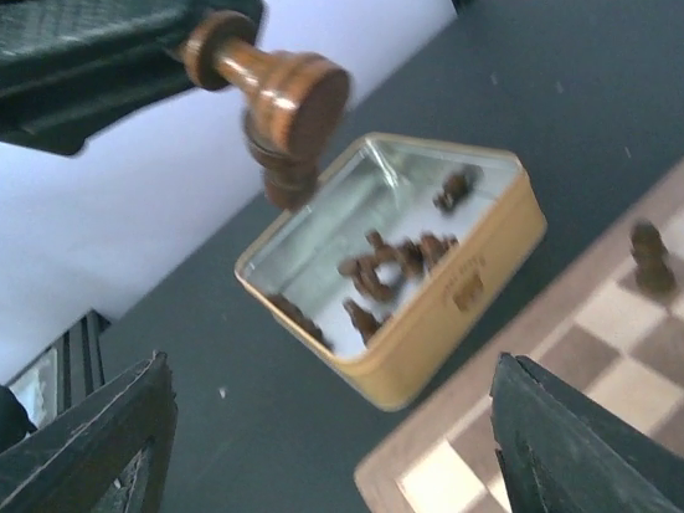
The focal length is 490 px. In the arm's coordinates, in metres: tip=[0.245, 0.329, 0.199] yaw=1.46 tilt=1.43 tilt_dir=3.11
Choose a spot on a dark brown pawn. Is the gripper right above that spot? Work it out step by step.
Dark brown pawn: at (364, 321)
Spot straight below the gripper: below the image
Offset right in the image: about -0.065 m
Offset up in the image: about 0.176 m
Image right, in the arm's axes = (cos(yaw), sin(yaw)) = (cos(1.46), sin(1.46)) = (0.111, 0.994)
Image up, in the arm's axes = (-sin(yaw), cos(yaw)) = (-0.994, 0.111)
Move = offset right * image right + offset up * image up = -0.065 * (0.111, 0.994) + 0.176 * (-0.994, 0.111) = (-0.182, -0.045) m
New position = tip + move = (0.245, 0.329) + (-0.182, -0.045) = (0.063, 0.284) m
Length of the move = sqrt((-0.182)^2 + (-0.045)^2) = 0.187 m
Lined up (within 0.02 m)? 0.187 >= 0.02, so no
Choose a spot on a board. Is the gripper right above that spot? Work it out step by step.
Board: at (639, 352)
Spot straight below the gripper: below the image
Offset right in the image: about 0.075 m
Offset up in the image: about 0.092 m
Image right, in the arm's axes = (cos(yaw), sin(yaw)) = (cos(1.46), sin(1.46)) = (0.111, 0.994)
Image up, in the arm's axes = (-sin(yaw), cos(yaw)) = (-0.994, 0.111)
Move = offset right * image right + offset up * image up = 0.075 * (0.111, 0.994) + 0.092 * (-0.994, 0.111) = (-0.083, 0.085) m
New position = tip + move = (0.245, 0.329) + (-0.083, 0.085) = (0.162, 0.414) m
Length of the move = sqrt((-0.083)^2 + 0.085^2) = 0.119 m
Lined up (within 0.02 m)? 0.119 >= 0.02, so no
